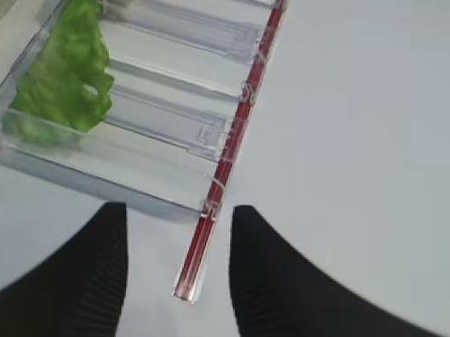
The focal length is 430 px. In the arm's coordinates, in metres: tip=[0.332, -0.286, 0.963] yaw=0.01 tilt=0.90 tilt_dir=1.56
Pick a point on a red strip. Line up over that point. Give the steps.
Red strip: pixel (203, 234)
Going straight down, the gripper lands at: (175, 312)
Offset right in the picture ≈ 0.017 m
Offset up in the picture ≈ 0.050 m
Picture right, in the arm's axes = (cos(yaw), sin(yaw)) = (cos(0.01), sin(0.01)) = (1.000, 0.010)
Picture up, in the arm's axes = (-sin(yaw), cos(yaw)) = (-0.010, 1.000)
Move = offset right × picture right + offset up × picture up = 0.017 × (1.000, 0.010) + 0.050 × (-0.010, 1.000) = (0.017, 0.050) m
Goal = tip + move = (0.332, -0.286) + (0.017, 0.050) = (0.349, -0.236) m
Length of the move = √(0.017² + 0.050²) = 0.053 m
Lined up before the move (within 0.02 m)? 0.053 ≥ 0.02, so no
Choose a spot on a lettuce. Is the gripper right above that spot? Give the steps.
Lettuce: pixel (63, 89)
Going straight down, the gripper lands at: (175, 312)
Offset right in the picture ≈ -0.077 m
Offset up in the picture ≈ 0.133 m
Picture right, in the arm's axes = (cos(yaw), sin(yaw)) = (cos(0.01), sin(0.01)) = (1.000, 0.010)
Picture up, in the arm's axes = (-sin(yaw), cos(yaw)) = (-0.010, 1.000)
Move = offset right × picture right + offset up × picture up = -0.077 × (1.000, 0.010) + 0.133 × (-0.010, 1.000) = (-0.078, 0.132) m
Goal = tip + move = (0.332, -0.286) + (-0.078, 0.132) = (0.254, -0.154) m
Length of the move = √((-0.078)² + 0.132²) = 0.153 m
Lined up (within 0.02 m)? 0.153 ≥ 0.02, so no
